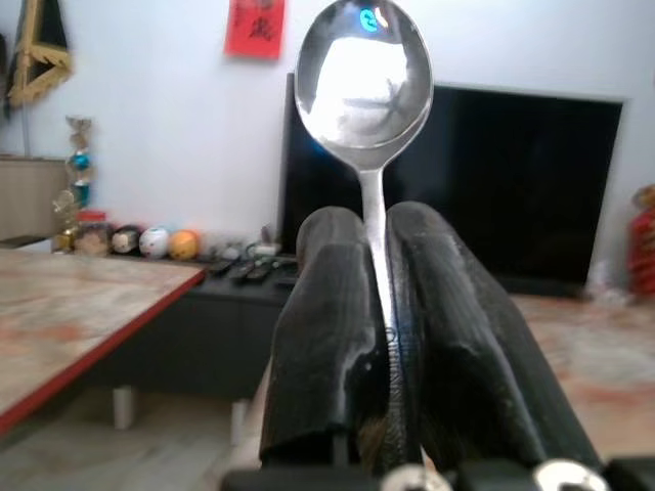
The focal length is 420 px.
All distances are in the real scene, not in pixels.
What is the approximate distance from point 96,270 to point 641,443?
89.3 cm

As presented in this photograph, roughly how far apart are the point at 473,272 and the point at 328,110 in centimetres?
6.6

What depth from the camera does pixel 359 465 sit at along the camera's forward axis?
0.057 metres

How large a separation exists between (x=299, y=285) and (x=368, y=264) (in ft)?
0.041

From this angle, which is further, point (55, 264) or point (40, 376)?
point (55, 264)

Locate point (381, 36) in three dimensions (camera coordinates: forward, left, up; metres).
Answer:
(0.115, -0.016, 0.058)

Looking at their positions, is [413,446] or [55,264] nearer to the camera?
[413,446]

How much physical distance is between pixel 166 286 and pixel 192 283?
7.3 centimetres

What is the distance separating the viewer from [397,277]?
0.077 meters

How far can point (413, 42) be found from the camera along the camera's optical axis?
0.117m

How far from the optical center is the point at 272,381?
0.215ft

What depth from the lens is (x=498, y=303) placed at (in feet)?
0.221

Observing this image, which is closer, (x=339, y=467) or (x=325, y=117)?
(x=339, y=467)

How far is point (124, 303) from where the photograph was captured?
0.661 meters

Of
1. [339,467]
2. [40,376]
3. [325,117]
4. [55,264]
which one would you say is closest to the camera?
[339,467]

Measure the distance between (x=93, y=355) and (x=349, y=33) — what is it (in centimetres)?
50.8

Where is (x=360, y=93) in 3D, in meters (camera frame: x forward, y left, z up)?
(0.113, -0.010, 0.041)

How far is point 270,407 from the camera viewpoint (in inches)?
2.52

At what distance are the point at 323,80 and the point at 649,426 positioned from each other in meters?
0.480

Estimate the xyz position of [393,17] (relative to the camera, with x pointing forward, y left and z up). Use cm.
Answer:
(11.6, -1.9, 6.4)

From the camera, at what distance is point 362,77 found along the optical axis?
113mm

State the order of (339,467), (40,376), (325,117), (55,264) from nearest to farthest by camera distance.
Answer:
(339,467) → (325,117) → (40,376) → (55,264)

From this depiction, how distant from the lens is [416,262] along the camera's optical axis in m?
0.071
